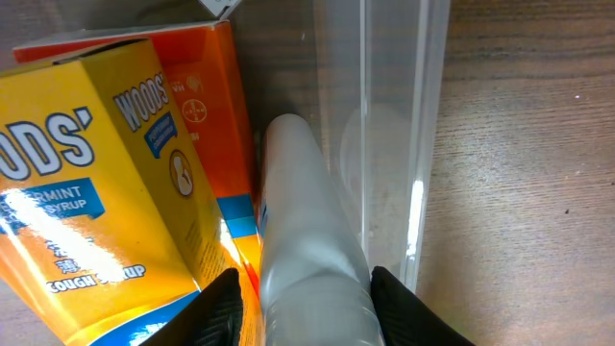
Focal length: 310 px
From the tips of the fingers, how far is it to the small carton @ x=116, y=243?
I estimate 0.056 meters.
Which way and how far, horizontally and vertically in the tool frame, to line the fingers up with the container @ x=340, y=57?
It's 0.017 meters to the right and 0.056 meters up.
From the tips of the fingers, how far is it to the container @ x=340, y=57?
I estimate 0.108 meters.
